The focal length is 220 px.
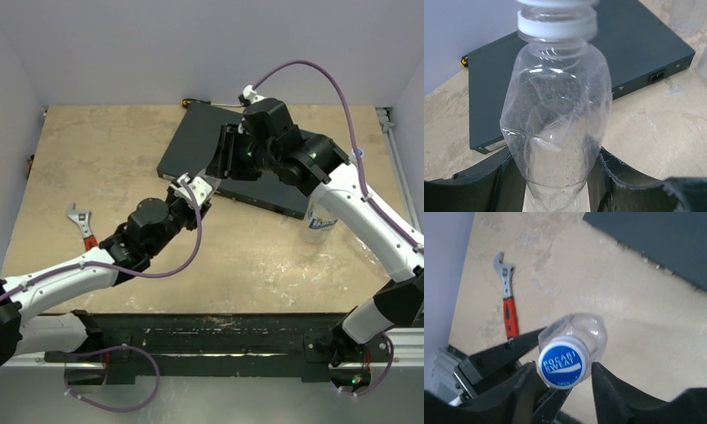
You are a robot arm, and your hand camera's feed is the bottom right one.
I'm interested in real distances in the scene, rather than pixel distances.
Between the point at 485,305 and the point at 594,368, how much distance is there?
1.813ft

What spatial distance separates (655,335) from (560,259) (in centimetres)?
26.2

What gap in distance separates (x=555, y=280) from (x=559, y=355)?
15.32 inches

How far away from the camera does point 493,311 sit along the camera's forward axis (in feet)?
1.978

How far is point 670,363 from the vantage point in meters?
0.385

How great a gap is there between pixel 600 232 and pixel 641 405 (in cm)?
43.5

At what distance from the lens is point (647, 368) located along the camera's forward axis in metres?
0.405

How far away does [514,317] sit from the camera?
55.3 centimetres

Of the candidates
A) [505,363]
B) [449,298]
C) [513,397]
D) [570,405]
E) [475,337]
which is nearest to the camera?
[513,397]

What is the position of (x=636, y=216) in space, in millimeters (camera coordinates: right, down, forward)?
(122, -176, 374)

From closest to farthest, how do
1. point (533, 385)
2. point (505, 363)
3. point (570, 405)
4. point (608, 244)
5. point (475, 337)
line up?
point (533, 385) → point (505, 363) → point (608, 244) → point (570, 405) → point (475, 337)

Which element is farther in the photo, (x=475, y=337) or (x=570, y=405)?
(x=475, y=337)

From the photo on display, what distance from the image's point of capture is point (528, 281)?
544 mm

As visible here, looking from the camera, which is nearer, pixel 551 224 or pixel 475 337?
pixel 551 224

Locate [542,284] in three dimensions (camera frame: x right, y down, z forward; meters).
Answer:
(-0.055, -0.080, 0.523)

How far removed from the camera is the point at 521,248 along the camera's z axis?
0.557 meters

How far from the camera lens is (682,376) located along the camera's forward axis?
1.233 ft

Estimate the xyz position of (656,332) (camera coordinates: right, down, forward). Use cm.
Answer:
(16.6, 2.6, 39.7)

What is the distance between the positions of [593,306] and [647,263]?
0.435ft

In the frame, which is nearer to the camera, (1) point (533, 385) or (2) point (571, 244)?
(1) point (533, 385)

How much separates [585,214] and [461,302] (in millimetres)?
466

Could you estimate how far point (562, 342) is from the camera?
13.0 cm

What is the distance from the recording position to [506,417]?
0.218 feet
